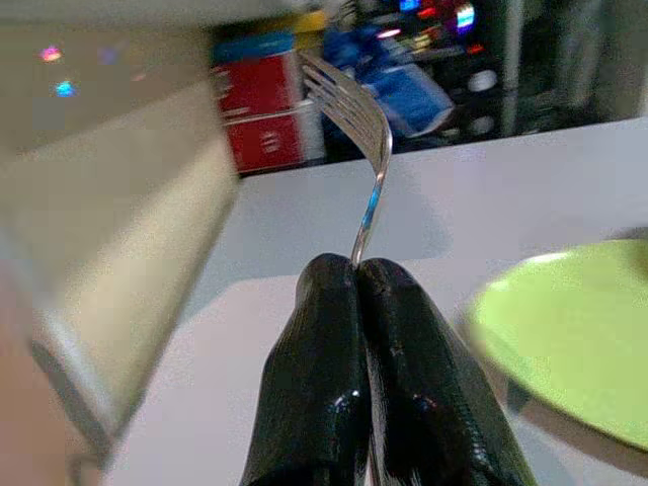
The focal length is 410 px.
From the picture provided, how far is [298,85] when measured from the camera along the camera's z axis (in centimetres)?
79.5

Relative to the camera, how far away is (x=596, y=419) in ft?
0.73

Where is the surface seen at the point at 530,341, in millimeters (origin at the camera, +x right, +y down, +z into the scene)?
(145, 72, 287)

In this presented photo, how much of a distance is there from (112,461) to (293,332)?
0.27 metres

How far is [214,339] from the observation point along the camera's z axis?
0.36 meters

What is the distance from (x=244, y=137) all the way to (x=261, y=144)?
0.120ft

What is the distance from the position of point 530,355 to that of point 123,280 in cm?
36.2

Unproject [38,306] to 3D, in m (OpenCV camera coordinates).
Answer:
(-0.206, 0.049, 0.297)

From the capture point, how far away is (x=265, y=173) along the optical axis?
0.84 m

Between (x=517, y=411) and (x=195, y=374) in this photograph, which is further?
(x=195, y=374)

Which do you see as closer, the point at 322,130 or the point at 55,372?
the point at 55,372

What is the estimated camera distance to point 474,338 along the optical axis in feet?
0.97

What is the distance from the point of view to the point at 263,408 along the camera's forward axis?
6.3 centimetres

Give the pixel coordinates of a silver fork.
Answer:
[370, 142]

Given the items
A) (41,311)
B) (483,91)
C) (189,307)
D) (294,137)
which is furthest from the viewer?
(483,91)

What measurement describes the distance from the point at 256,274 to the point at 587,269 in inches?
12.47

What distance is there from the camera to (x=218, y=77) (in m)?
0.79

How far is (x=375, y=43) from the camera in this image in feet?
2.76
